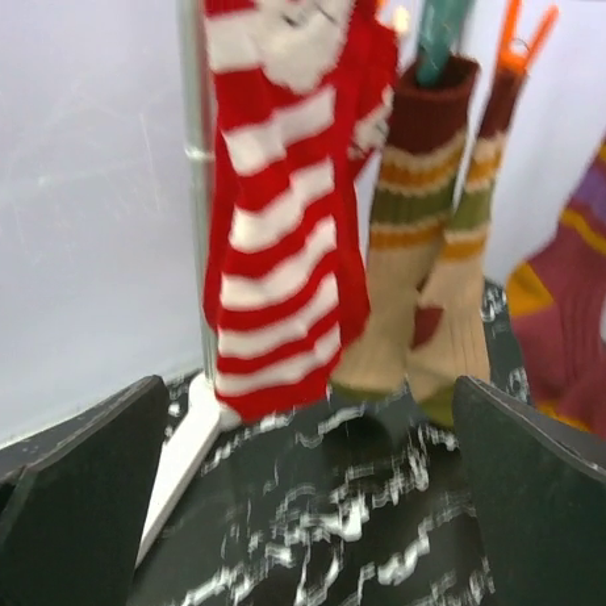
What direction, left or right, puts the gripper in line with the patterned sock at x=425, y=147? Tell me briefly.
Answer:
Going by the photo, right.
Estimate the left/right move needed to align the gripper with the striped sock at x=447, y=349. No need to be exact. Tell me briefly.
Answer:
Roughly 4 in right for the striped sock at x=447, y=349.
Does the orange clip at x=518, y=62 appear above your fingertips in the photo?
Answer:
Yes.
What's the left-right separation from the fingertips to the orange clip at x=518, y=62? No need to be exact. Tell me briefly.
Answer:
5 in right, roughly.
